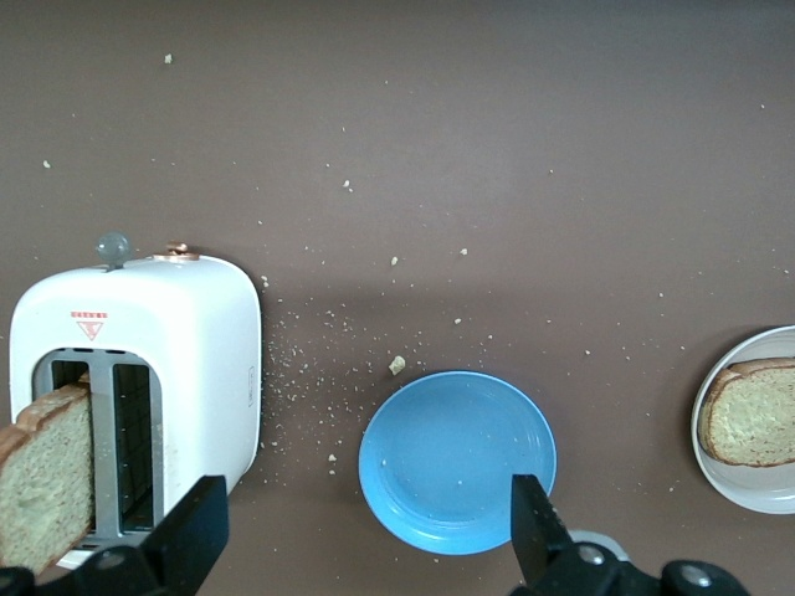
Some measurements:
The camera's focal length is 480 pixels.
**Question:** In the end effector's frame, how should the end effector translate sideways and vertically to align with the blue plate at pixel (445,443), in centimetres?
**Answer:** Move 5.5 centimetres right and 11.2 centimetres down.

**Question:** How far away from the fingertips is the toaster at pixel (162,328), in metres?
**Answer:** That's about 0.220 metres.

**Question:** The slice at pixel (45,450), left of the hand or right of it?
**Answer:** It's left for the slice at pixel (45,450).

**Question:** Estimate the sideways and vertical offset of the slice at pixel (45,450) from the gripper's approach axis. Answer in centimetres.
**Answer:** It's 21.1 centimetres left and 4.1 centimetres down in the gripper's frame.

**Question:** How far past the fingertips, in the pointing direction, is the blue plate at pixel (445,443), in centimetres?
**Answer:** That'd be 32.5 centimetres.

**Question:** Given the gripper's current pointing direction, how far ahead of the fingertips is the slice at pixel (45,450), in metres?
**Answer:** Roughly 0.129 metres.

